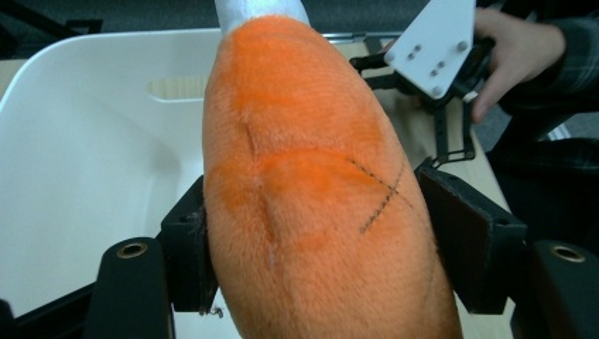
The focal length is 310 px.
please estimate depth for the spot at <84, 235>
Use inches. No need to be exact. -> 9 inches
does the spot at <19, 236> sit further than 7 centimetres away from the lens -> yes
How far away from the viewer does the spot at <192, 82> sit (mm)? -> 353 millimetres
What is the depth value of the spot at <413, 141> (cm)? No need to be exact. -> 34 centimetres
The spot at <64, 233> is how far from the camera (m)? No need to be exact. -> 0.20 metres
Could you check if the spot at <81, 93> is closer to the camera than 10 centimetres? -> no
